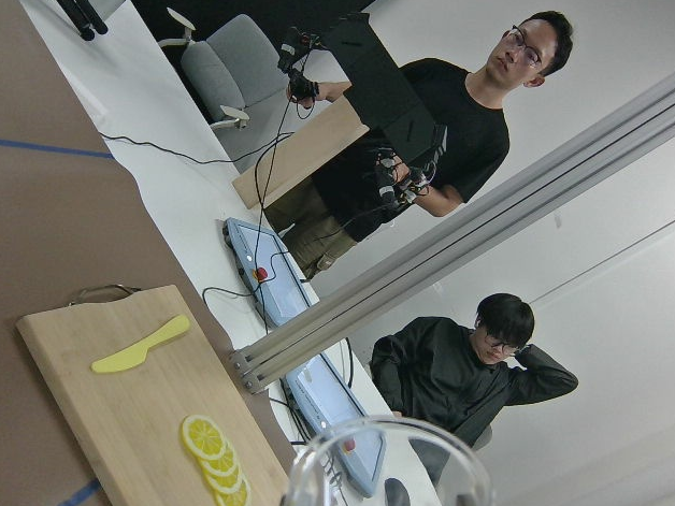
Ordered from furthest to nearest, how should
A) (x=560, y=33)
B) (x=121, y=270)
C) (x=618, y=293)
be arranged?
(x=618, y=293)
(x=560, y=33)
(x=121, y=270)

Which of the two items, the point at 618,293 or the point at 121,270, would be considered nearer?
the point at 121,270

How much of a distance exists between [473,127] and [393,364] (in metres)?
0.870

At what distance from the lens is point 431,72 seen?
1673 millimetres

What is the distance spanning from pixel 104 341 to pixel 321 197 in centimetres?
123.6

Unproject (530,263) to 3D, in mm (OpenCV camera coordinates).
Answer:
(954, 53, 2455)

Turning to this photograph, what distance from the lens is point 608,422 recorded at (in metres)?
2.452

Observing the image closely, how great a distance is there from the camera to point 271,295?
1.138 meters

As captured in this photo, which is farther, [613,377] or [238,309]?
[613,377]

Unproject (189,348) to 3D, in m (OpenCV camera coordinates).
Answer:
(-0.191, 0.124, 0.645)

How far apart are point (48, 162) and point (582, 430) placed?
2.640 m

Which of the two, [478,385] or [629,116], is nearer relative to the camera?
[629,116]

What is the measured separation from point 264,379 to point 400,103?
2.665ft

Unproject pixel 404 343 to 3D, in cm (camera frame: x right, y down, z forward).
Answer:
(25.3, 34.0, 187.2)

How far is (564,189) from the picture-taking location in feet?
1.945

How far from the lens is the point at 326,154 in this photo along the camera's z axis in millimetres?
1330

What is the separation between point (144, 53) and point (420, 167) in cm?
84.0

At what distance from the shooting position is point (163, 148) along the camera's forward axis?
1170 millimetres

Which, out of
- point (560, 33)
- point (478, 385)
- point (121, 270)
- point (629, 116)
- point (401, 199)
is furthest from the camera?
point (478, 385)

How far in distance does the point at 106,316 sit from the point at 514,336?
153.2 centimetres

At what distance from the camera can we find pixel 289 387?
0.995m

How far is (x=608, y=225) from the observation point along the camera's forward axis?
2.343 meters

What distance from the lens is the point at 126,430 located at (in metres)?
0.496
